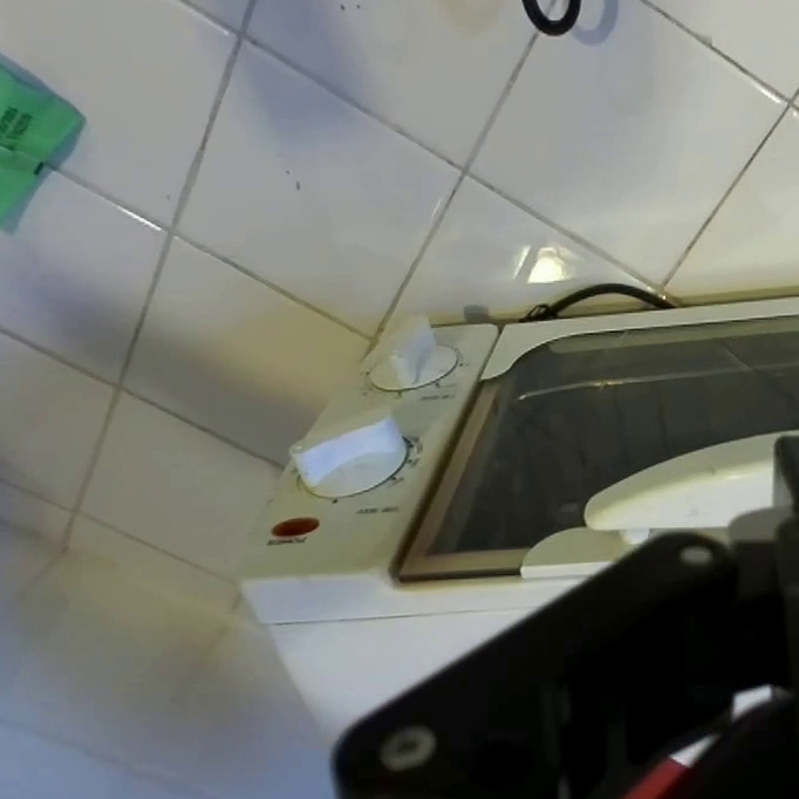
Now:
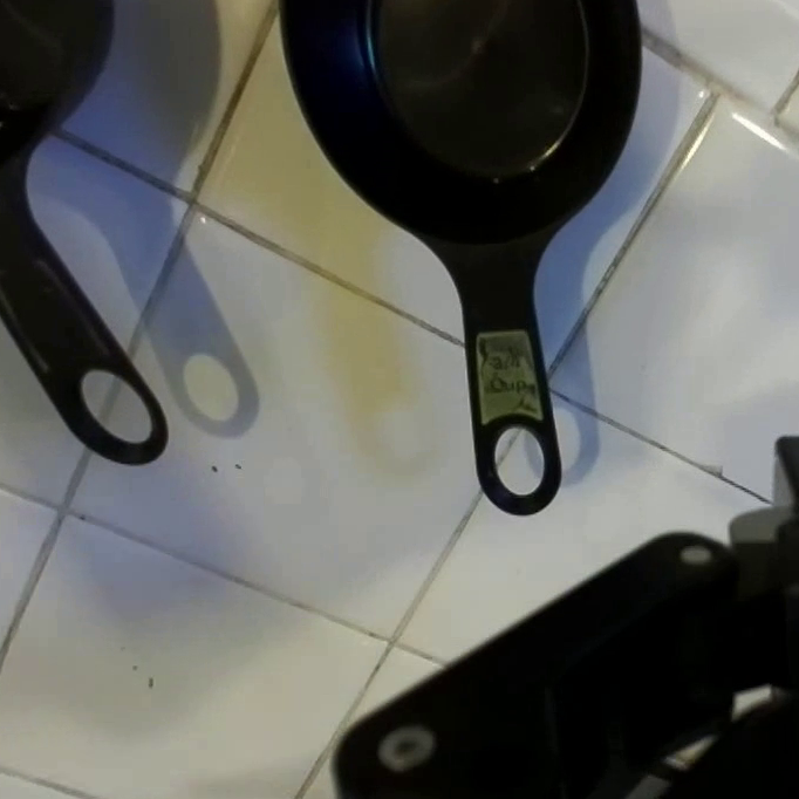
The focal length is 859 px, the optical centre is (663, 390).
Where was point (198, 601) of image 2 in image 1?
[330, 120]
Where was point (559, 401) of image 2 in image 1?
out of view
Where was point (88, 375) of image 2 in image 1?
out of view
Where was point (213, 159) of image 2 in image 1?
out of view
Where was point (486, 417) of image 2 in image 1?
out of view
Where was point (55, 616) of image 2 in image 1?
[235, 123]
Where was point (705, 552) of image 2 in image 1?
on the gripper
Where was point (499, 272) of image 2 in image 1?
out of view
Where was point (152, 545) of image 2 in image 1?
[300, 69]
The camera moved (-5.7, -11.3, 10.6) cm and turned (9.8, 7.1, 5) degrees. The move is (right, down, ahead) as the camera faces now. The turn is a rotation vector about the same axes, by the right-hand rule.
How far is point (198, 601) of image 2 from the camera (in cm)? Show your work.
Match in image 1: (330, 120)
Lens distortion: small
With the camera's turn undone = (330, 120) rotated by (-9.8, -7.1, -5) degrees = (199, 299)
Disparity in y = 299 - 601 = -302 px
Pixels from centre = 299 - 390 = -91 px
Depth = (focal length · move down - pixels from centre · move ahead) / disparity = (859 · (-11.3) - (-91) · 10.6) / (-302) = (-9706.7 - (-964.6)) / (-302) = -8742.1 / (-302) = 28.9 cm
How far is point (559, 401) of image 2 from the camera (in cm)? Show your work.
Match in image 1: out of view, so can't triangulate
Depth by eye ≈ 27.4 cm
